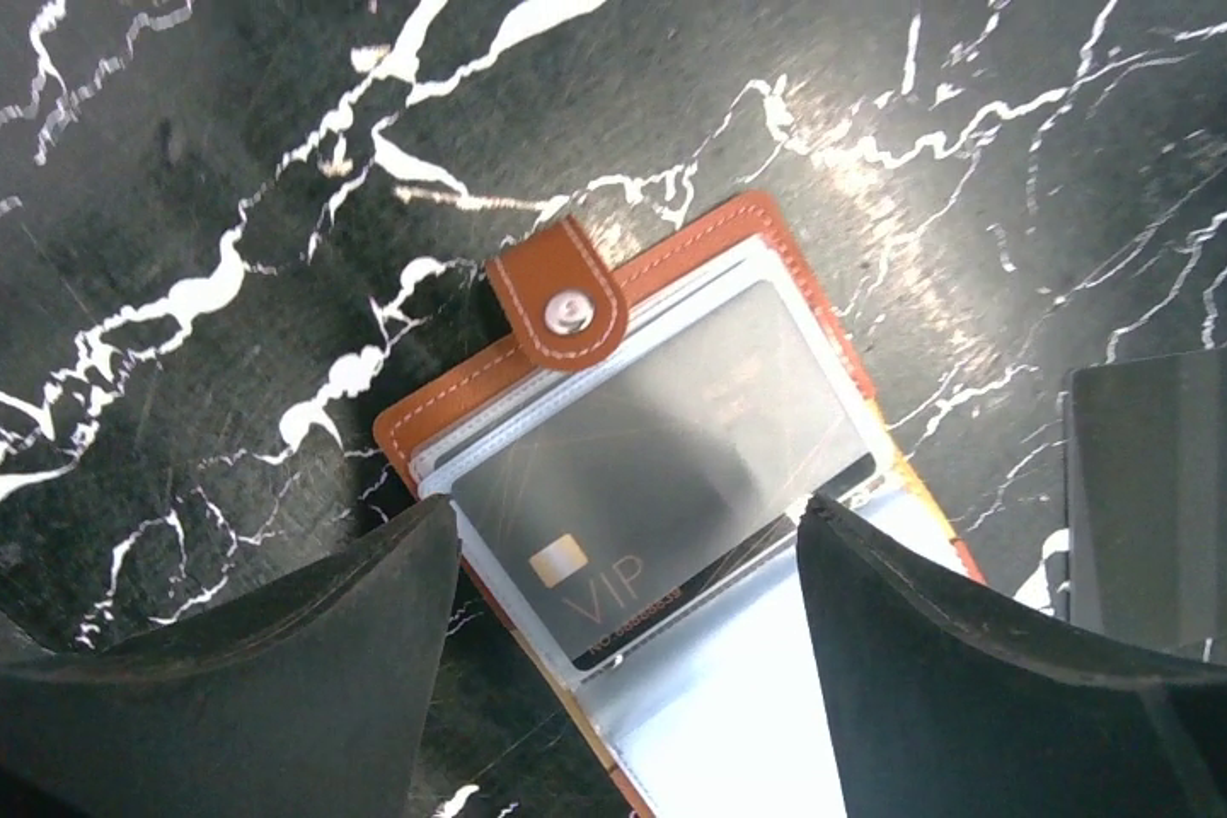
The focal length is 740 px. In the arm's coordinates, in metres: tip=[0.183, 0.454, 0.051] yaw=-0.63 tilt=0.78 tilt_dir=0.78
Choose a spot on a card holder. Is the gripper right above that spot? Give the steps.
Card holder: pixel (631, 438)
Going straight down, the gripper lands at: (614, 494)
Offset right in the picture ~ 0.005 m
Offset up in the picture ~ 0.012 m
Picture right, in the arm's axes = (cos(yaw), sin(yaw)) = (cos(-0.63), sin(-0.63)) = (0.808, -0.589)
Picture up, in the arm's axes = (-sin(yaw), cos(yaw)) = (0.589, 0.808)
Move = offset right * picture right + offset up * picture up = 0.005 * (0.808, -0.589) + 0.012 * (0.589, 0.808) = (0.011, 0.007) m
Target = tip + move = (0.183, 0.454) + (0.011, 0.007) = (0.194, 0.461) m
Distance to move = sqrt(0.011**2 + 0.007**2) = 0.013 m
Lined up (within 0.02 m)? 0.013 < 0.02, so yes
